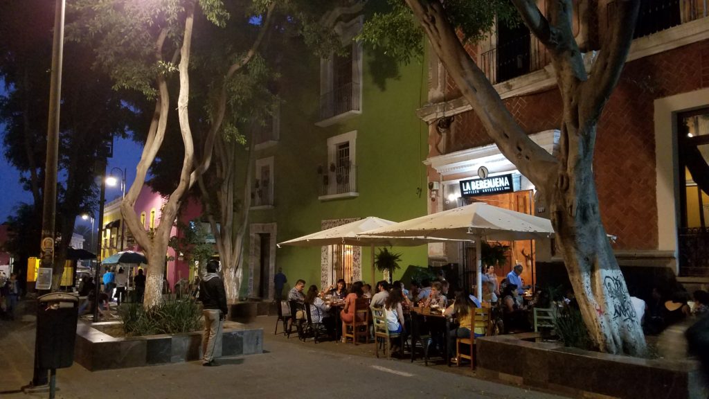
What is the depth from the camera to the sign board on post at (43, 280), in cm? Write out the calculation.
Edge pixels: (44, 267), (44, 290)
Real span parallel to the image plane ≈ 28.3 cm
Span in pixels = 290 − 267 = 23 px
Focal length ≈ 570 px
Depth = focal length × real span / span in pixels = 570 × 28.3 / 23 = 701.3 cm
